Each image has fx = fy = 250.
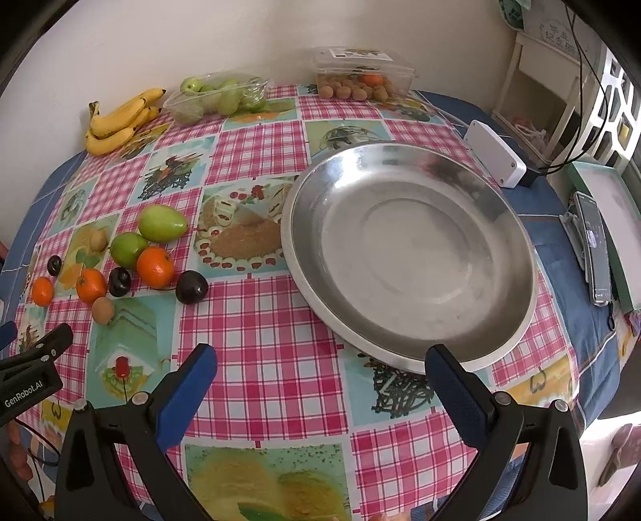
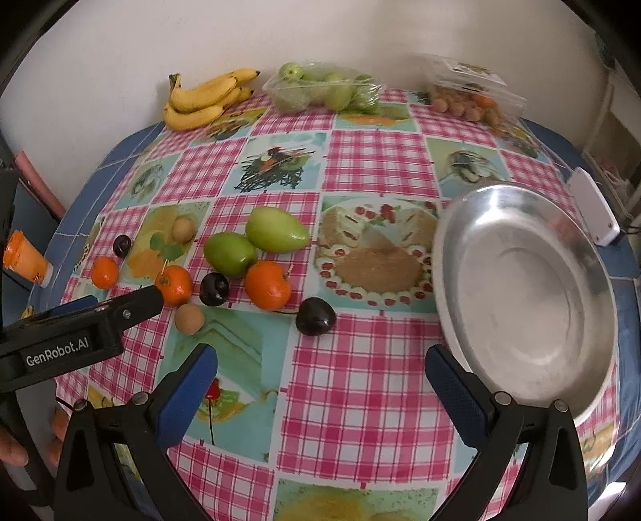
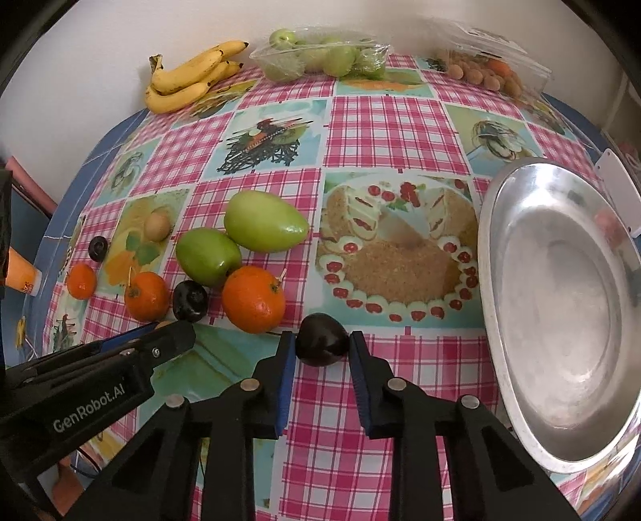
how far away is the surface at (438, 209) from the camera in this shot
Approximately 15 cm.
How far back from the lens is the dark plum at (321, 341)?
Approximately 12 cm.
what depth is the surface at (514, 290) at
Approximately 12 cm.
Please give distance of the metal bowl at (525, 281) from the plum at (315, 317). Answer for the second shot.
Approximately 20 cm.
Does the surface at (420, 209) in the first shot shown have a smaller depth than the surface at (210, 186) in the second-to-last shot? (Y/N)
Y.
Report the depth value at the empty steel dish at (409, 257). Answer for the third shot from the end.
Approximately 20 cm.
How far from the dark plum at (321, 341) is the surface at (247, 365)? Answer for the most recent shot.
Approximately 5 cm.
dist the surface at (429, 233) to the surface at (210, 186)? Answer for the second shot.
Approximately 26 cm.
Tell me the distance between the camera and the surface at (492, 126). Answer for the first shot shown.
Approximately 36 cm.
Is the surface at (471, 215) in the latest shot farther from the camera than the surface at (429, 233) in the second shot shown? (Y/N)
N.
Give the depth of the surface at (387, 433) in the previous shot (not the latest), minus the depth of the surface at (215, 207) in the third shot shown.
-5 cm.
